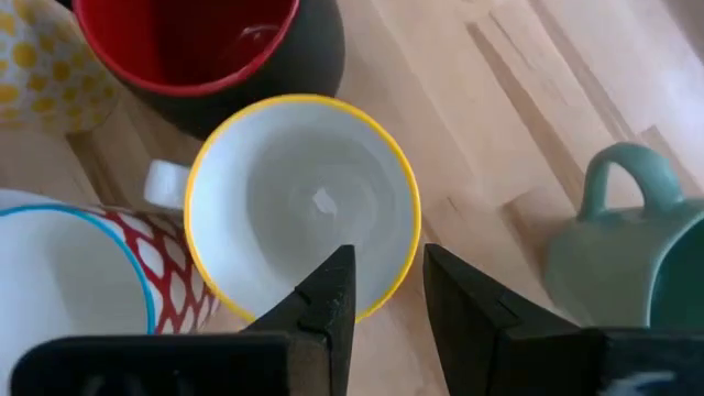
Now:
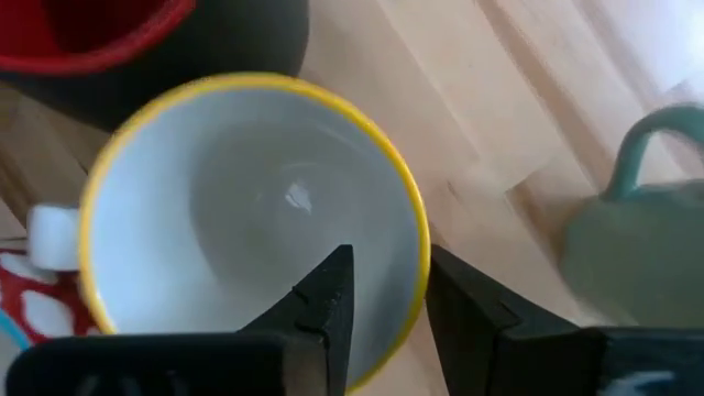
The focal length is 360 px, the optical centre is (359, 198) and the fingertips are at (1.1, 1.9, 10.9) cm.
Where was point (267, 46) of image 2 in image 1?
[314, 77]
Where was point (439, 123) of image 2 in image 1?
[444, 147]
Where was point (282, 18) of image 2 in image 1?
[325, 60]
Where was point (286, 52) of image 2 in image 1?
[326, 83]
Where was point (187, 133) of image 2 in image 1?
[255, 139]
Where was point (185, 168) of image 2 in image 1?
[249, 167]
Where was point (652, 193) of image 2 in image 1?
[613, 213]
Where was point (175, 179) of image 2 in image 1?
[241, 172]
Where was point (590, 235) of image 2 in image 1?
[565, 249]
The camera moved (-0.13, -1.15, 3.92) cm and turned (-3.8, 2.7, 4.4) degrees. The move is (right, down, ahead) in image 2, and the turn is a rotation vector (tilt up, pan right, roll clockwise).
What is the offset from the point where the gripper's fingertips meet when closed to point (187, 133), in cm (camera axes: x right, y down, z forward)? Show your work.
Match in image 1: (255, 139)
Lens distortion: small
Without the rotation = (255, 139) rotated by (3.8, -2.7, -4.4) degrees = (230, 122)
Parallax in x = 230 − 187 = 43 px
Pixels from centre = 230 − 359 = -129 px
Depth = (focal length × move right − pixels from centre × move ahead) ÷ parallax = (360 × (-0.13) − (-129) × 3.92) ÷ 43 = (-46.8 − (-505.68)) ÷ 43 = 458.88 ÷ 43 = 10.7 cm
Right of the camera = (x − centre x) × depth ÷ focal length = (187 − 359) × 10.7 ÷ 360 = -5.1 cm
Down from the camera = (y − centre y) × depth ÷ focal length = (133 − 198) × 10.7 ÷ 360 = -1.9 cm
Offset = (right, down, depth) − fingertips = (-5.1, -1.9, 10.7) − (1.1, 1.9, 10.9) = (-6.2, -3.8, -0.2) cm
Between the fingers? no
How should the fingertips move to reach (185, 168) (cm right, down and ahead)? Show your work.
Match in image 1: (249, 167)
Lens distortion: small
Without the rotation = (249, 167) rotated by (3.8, -2.7, -4.4) degrees = (226, 152)
Parallax in x = 226 − 185 = 41 px
Pixels from centre = 226 − 359 = -133 px
Depth = (focal length × move right − pixels from centre × move ahead) ÷ parallax = (360 × (-0.13) − (-133) × 3.92) ÷ 41 = (-46.8 − (-521.36)) ÷ 41 = 474.56 ÷ 41 = 11.6 cm
Right of the camera = (x − centre x) × depth ÷ focal length = (185 − 359) × 11.6 ÷ 360 = -5.6 cm
Down from the camera = (y − centre y) × depth ÷ focal length = (168 − 198) × 11.6 ÷ 360 = -1.0 cm
Offset = (right, down, depth) − fingertips = (-5.6, -1.0, 11.6) − (1.1, 1.9, 10.9) = (-6.7, -2.9, 0.7) cm
Between the fingers? no
